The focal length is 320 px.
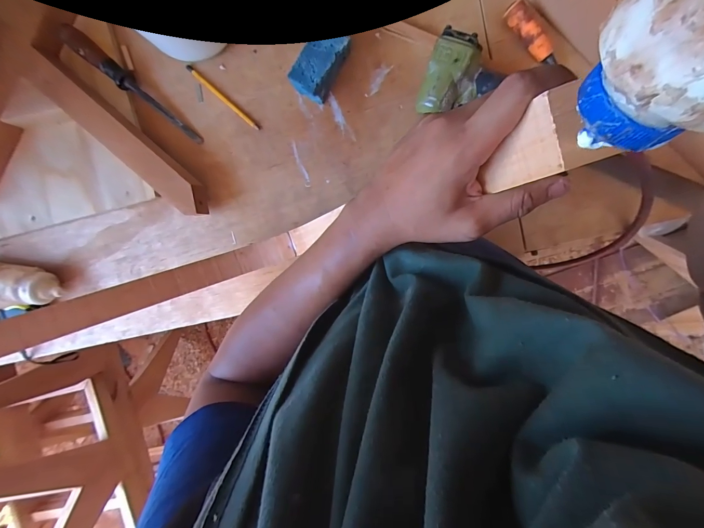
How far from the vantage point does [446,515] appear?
11.0 cm

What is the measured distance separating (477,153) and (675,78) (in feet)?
0.310

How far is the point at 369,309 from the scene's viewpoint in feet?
0.743

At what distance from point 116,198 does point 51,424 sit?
1.181m

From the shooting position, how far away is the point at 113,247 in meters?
0.569

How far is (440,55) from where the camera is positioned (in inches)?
16.54

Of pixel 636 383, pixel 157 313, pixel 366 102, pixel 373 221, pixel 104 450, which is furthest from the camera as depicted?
pixel 104 450

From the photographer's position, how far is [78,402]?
130.1 centimetres

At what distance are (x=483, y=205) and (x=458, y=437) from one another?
14.2 cm

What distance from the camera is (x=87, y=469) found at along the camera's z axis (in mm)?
917

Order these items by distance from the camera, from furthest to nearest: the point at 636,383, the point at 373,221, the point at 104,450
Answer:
the point at 104,450
the point at 373,221
the point at 636,383

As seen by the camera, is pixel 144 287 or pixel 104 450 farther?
pixel 104 450

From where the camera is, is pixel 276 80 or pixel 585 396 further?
pixel 276 80

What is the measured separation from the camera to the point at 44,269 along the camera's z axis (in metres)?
0.566

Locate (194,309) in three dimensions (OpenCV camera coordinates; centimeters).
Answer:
(-28.3, 8.2, 56.8)

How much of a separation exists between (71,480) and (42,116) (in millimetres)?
951

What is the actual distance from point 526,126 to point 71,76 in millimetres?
672

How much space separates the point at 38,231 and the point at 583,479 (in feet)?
2.644

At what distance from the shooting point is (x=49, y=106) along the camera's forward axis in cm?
50.1

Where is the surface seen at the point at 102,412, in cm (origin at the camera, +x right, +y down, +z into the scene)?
(-79.7, 47.5, 101.0)

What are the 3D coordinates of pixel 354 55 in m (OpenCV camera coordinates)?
(0.004, -0.320, 0.485)

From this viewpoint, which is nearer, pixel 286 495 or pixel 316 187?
pixel 286 495

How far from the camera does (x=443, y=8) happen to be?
462 mm
